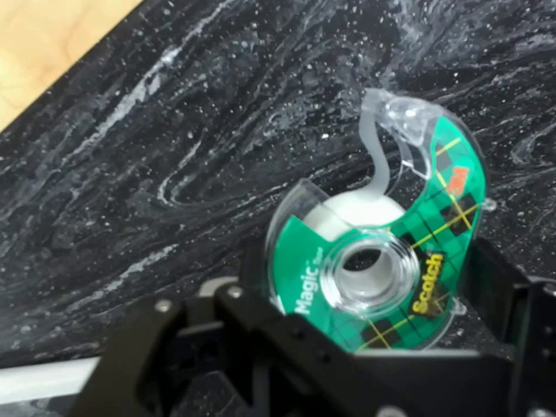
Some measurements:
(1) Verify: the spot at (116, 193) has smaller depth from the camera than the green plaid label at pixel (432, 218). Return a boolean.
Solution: False
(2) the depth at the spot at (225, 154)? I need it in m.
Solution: It's roughly 0.216 m from the lens.
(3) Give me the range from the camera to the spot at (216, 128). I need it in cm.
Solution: Looks like 21.0 cm.
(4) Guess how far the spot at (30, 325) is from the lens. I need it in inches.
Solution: The spot at (30, 325) sits about 9.2 in away.
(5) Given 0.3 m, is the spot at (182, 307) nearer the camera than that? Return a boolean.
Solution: True
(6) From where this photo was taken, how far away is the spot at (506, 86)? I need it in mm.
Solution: That's 228 mm.
